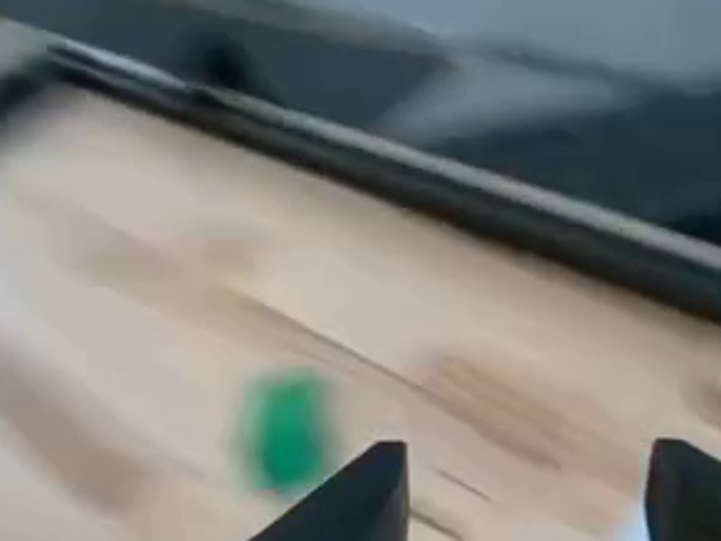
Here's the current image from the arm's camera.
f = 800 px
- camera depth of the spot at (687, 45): 2.14 metres
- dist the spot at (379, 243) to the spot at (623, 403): 0.17 metres
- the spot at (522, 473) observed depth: 0.31 metres
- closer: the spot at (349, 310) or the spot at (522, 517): the spot at (522, 517)
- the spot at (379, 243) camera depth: 0.44 metres
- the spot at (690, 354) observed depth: 0.33 metres
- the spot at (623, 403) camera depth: 0.32 metres
